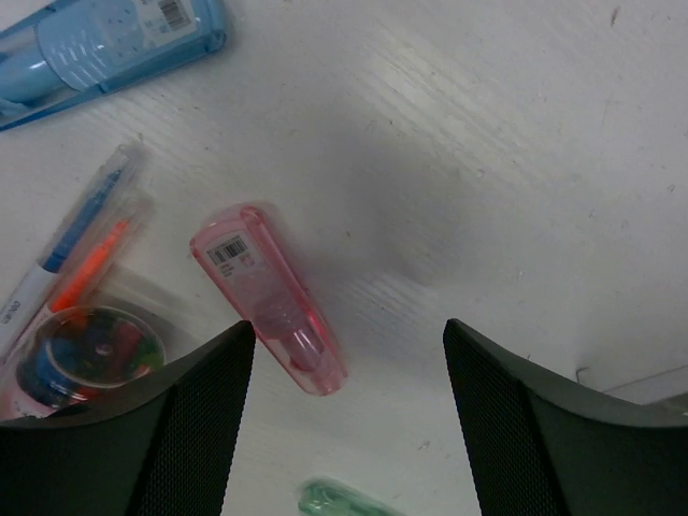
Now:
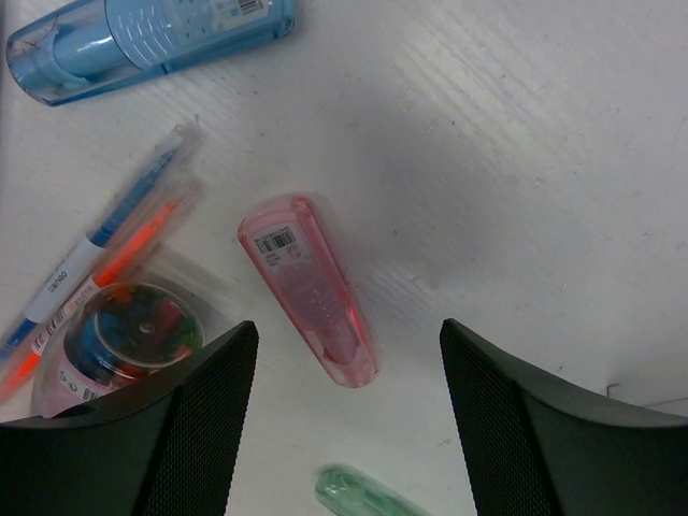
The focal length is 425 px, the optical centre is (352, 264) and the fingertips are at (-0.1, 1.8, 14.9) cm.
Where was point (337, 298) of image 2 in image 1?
[296, 303]
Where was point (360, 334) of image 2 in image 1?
[324, 340]
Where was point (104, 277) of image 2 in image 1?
[60, 304]
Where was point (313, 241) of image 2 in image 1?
[265, 248]
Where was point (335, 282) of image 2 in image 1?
[293, 287]
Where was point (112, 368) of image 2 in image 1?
[67, 392]
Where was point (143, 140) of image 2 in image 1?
[88, 162]
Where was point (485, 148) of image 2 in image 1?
[424, 144]
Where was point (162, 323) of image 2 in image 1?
[121, 343]
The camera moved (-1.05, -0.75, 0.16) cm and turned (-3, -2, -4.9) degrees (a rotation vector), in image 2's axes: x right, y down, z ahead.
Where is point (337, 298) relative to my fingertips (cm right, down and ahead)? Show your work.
Same point in image 1: (296, 303)
Lens distortion: small
With the camera's turn undone = (296, 303) rotated by (3, 2, 4.9) degrees = (309, 276)
Shift in x = 309 - 337 = -28 px
Pixels from centre = 309 - 352 = -43 px
Depth = (focal length · move right - pixels from centre · move ahead) / shift = (425 · (-1.05) - (-43) · 0.16) / (-28) = (-446.25 - (-6.88)) / (-28) = -439.37 / (-28) = 15.7 cm
Right of the camera = (x - centre x) · depth / focal length = (337 - 352) · 15.7 / 425 = -0.6 cm
Down from the camera = (y - centre y) · depth / focal length = (298 - 264) · 15.7 / 425 = 1.3 cm
Offset = (right, down, depth) - fingertips = (-0.6, 1.3, 15.7) - (-0.1, 1.8, 14.9) = (-0.5, -0.5, 0.8) cm
Is that point where the fingertips would close? maybe
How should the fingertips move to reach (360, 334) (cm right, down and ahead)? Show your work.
Same point in image 1: (324, 340)
Lens distortion: small
With the camera's turn undone = (324, 340) rotated by (3, 2, 4.9) degrees = (334, 315)
Shift in x = 334 - 360 = -26 px
Pixels from centre = 334 - 352 = -18 px
Depth = (focal length · move right - pixels from centre · move ahead) / shift = (425 · (-1.05) - (-18) · 0.16) / (-26) = (-446.25 - (-2.88)) / (-26) = -443.37 / (-26) = 17.1 cm
Right of the camera = (x - centre x) · depth / focal length = (360 - 352) · 17.1 / 425 = 0.3 cm
Down from the camera = (y - centre y) · depth / focal length = (334 - 264) · 17.1 / 425 = 2.8 cm
Offset = (right, down, depth) - fingertips = (0.3, 2.8, 17.1) - (-0.1, 1.8, 14.9) = (0.4, 1.0, 2.2) cm
Is that point where the fingertips would close? no
